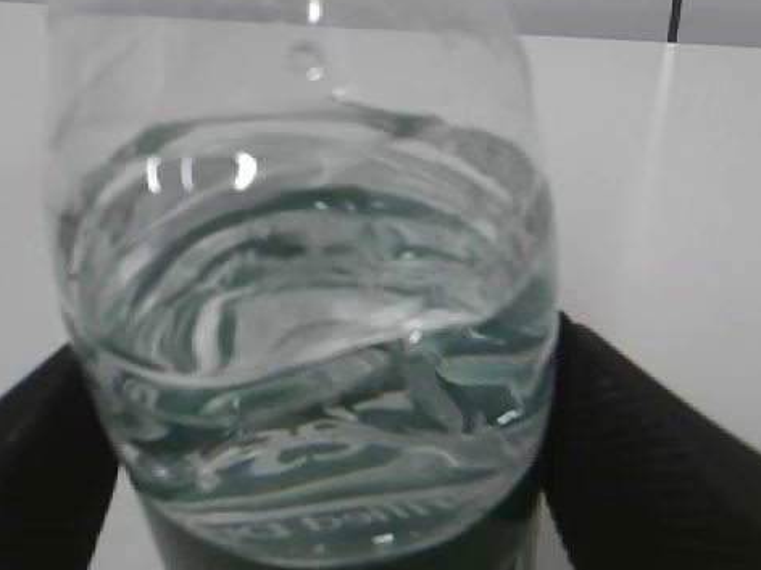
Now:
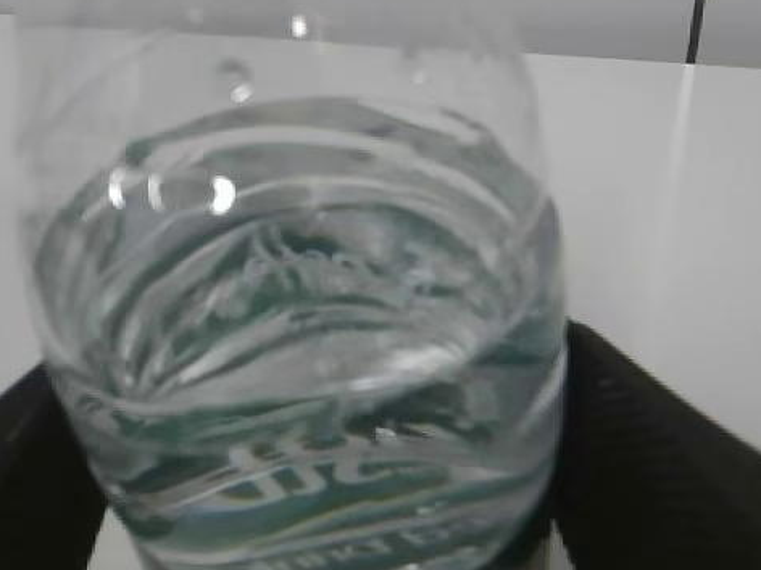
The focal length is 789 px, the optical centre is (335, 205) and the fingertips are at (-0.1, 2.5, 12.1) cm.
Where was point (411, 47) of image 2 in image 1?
[415, 33]
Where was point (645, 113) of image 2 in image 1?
[629, 92]
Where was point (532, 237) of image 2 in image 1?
[530, 217]
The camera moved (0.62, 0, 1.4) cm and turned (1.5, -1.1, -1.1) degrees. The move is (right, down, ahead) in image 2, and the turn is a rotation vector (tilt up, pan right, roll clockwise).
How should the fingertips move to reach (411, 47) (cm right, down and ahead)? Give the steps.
In image 1: (415, 33)
Lens distortion: small, but the shift is too small to rely on once the turn is undone
Estimated depth: about 36.9 cm
Right of the camera = (x - centre x) * depth / focal length = (411 - 335) * 36.9 / 789 = 3.6 cm
Down from the camera = (y - centre y) * depth / focal length = (47 - 205) * 36.9 / 789 = -7.4 cm
Offset = (right, down, depth) - fingertips = (3.6, -7.4, 36.9) - (-0.1, 2.5, 12.1) = (3.7, -9.9, 24.8) cm
Between the fingers? no
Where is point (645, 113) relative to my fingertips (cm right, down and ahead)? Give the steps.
In image 1: (629, 92)
Lens distortion: small
Without the rotation = (629, 92) rotated by (-1.5, 1.1, 1.1) degrees = (647, 118)
Shift in y = 118 - 113 = 5 px, too small to triangulate
Estimated depth: about 30.7 cm
Right of the camera = (x - centre x) * depth / focal length = (645 - 335) * 30.7 / 789 = 12.1 cm
Down from the camera = (y - centre y) * depth / focal length = (113 - 205) * 30.7 / 789 = -3.6 cm
Offset = (right, down, depth) - fingertips = (12.1, -3.6, 30.7) - (-0.1, 2.5, 12.1) = (12.2, -6.1, 18.6) cm
Between the fingers? no
